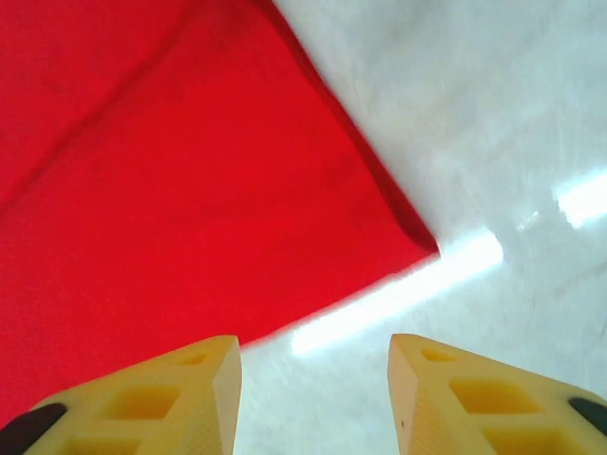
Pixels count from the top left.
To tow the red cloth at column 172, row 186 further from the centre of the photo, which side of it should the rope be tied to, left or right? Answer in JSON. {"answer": "left"}
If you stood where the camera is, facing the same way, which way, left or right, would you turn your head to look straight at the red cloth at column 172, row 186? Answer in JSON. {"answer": "left"}
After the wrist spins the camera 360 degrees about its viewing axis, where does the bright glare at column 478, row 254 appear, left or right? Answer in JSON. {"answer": "right"}
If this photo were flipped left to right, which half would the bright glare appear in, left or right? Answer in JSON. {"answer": "left"}
